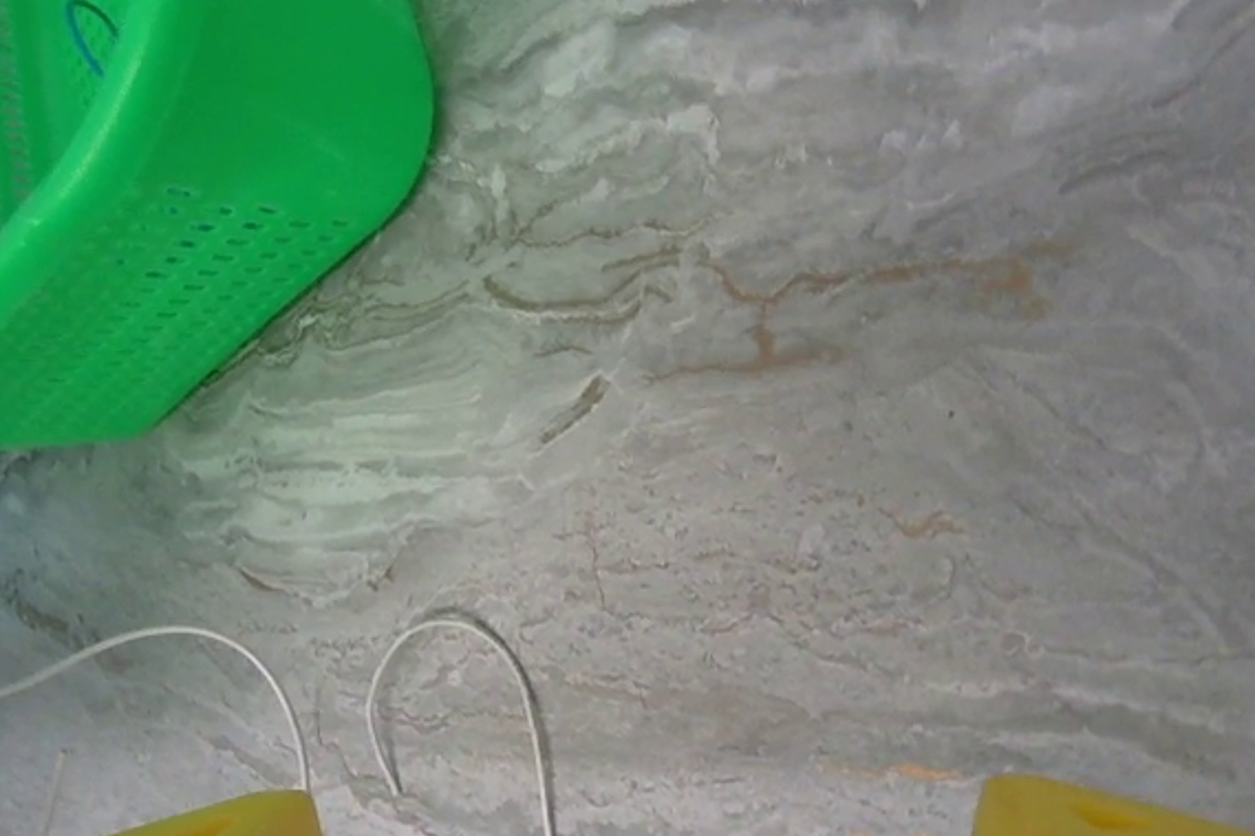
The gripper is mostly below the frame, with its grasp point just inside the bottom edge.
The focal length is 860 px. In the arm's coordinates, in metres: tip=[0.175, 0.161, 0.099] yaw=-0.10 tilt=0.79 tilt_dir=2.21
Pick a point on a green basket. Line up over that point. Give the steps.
Green basket: at (148, 212)
Going straight down, the gripper lands at: (905, 721)
Gap right in the image: about -0.136 m
Gap up in the image: about 0.111 m
Image right, in the arm's axes = (cos(yaw), sin(yaw)) = (cos(-0.10), sin(-0.10)) = (0.995, -0.100)
Image up, in the arm's axes = (-sin(yaw), cos(yaw)) = (0.100, 0.995)
Move = gap right * image right + gap up * image up = -0.136 * (0.995, -0.100) + 0.111 * (0.100, 0.995) = (-0.124, 0.124) m
New position = tip + move = (0.175, 0.161) + (-0.124, 0.124) = (0.051, 0.285) m
Length of the move = sqrt((-0.124)^2 + 0.124^2) = 0.175 m
Lined up already (within 0.02 m)? 0.175 >= 0.02, so no
